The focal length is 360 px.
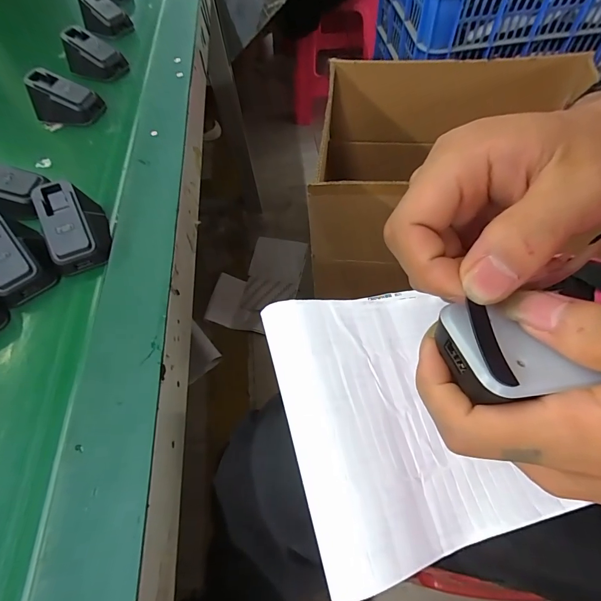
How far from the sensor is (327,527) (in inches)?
7.39

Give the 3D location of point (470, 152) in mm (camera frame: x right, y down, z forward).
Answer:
(64, -56, 135)

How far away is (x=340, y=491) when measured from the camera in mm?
197

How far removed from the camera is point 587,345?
0.123 meters

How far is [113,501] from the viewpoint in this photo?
19.3 centimetres

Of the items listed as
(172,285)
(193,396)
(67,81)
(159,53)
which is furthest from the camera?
(193,396)

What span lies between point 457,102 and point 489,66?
0.245 feet

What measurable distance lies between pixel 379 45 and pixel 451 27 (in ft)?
1.224

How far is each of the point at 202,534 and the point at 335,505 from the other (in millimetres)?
738

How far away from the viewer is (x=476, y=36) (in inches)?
26.47

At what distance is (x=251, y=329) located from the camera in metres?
1.055

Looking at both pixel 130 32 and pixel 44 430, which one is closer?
pixel 44 430

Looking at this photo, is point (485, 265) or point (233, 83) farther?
point (233, 83)

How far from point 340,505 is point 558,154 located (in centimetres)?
19.1

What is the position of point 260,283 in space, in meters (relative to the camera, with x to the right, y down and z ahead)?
(-0.125, -0.054, 1.134)

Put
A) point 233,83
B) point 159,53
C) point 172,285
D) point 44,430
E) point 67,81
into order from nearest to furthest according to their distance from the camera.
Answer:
point 44,430
point 172,285
point 67,81
point 159,53
point 233,83

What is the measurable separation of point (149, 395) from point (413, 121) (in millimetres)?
786

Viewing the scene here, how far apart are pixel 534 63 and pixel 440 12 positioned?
206 mm

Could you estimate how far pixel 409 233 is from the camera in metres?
0.138

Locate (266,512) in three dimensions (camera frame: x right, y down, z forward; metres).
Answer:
(-0.021, 0.132, 0.223)

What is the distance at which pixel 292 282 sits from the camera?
1134 millimetres

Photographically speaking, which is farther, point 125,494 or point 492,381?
point 125,494

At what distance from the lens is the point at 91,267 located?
0.286 metres
